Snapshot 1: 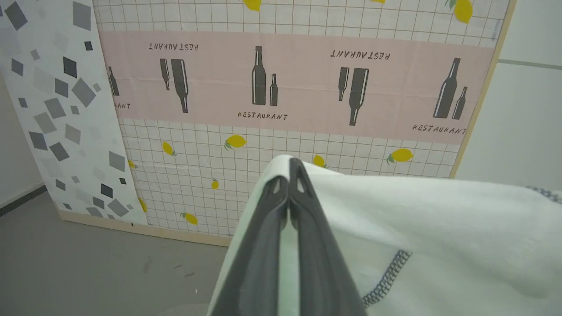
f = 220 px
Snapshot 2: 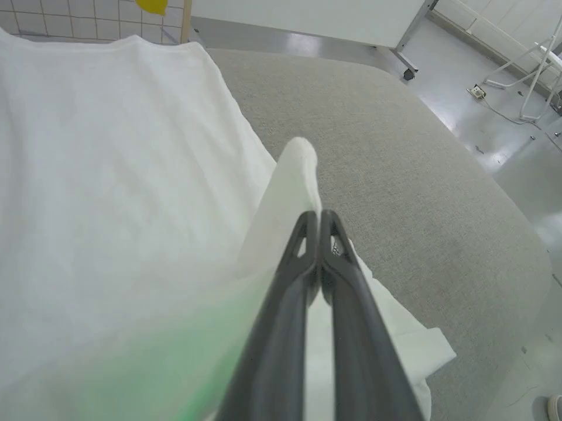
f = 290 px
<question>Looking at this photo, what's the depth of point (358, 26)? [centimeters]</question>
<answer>122.1</answer>
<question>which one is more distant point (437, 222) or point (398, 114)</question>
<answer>point (398, 114)</answer>
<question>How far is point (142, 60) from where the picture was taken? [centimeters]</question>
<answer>28.5</answer>
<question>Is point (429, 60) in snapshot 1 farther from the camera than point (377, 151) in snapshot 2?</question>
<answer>Yep.</answer>
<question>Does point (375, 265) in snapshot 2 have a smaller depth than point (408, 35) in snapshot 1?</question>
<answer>Yep.</answer>
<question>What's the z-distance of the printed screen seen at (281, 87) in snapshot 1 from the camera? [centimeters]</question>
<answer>72.1</answer>
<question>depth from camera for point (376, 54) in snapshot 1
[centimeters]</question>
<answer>65.1</answer>
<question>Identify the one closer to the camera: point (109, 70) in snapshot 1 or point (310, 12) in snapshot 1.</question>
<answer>point (310, 12) in snapshot 1</answer>
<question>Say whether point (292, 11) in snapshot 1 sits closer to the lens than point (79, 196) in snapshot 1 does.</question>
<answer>Yep.</answer>
